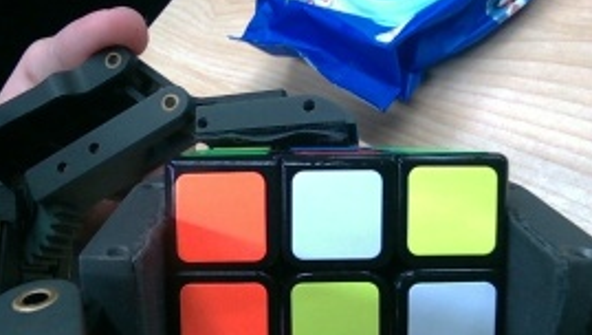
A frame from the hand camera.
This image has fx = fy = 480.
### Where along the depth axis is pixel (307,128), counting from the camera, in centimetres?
10.8

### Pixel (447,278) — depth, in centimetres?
8.1

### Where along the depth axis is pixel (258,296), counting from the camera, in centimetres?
8.0

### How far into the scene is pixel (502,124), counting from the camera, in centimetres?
19.8

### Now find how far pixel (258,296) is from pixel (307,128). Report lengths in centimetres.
4.2

